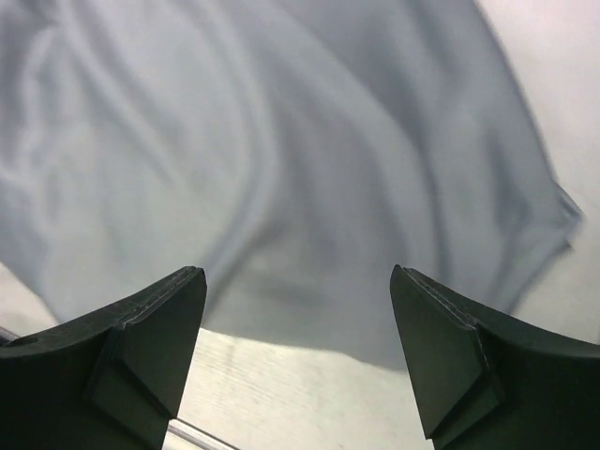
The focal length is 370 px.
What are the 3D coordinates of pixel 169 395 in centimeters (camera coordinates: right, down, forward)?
(-3.9, 5.2, 11.1)

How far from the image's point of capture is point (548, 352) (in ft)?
0.196

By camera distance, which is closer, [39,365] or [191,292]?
[39,365]

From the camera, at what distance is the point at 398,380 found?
37.3 cm

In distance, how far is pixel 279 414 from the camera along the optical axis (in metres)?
0.401

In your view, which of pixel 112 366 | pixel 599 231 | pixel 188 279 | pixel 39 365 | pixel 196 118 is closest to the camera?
pixel 39 365

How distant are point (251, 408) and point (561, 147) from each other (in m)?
0.408

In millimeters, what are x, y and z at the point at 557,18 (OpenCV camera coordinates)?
(235, -186, 331)

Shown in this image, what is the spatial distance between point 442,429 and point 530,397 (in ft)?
0.151

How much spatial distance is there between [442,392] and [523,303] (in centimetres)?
30.6

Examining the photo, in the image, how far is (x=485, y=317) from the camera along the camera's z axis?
8.9 centimetres

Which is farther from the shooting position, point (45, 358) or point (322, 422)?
point (322, 422)

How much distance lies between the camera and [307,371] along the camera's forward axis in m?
0.393

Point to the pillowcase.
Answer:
(282, 141)

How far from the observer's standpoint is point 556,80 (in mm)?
333

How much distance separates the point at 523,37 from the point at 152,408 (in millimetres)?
410

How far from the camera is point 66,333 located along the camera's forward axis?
0.262ft

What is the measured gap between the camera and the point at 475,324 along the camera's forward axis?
0.084 meters
